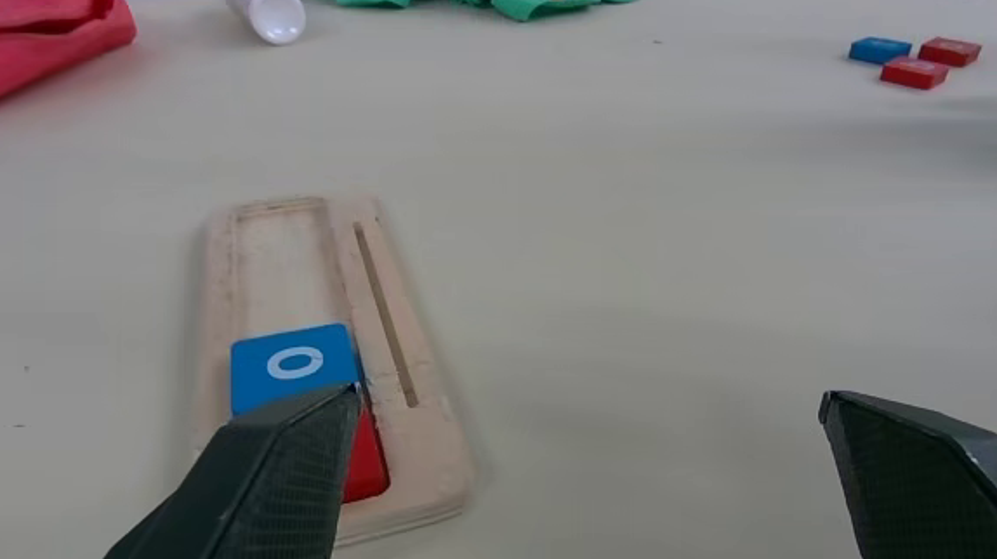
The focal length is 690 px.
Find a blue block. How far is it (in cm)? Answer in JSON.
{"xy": [273, 367], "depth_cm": 17.6}
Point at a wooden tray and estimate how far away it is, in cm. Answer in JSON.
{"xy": [292, 263], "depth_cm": 24.7}
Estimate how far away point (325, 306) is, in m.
0.23
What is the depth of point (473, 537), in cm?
15.5
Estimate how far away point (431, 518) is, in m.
0.16
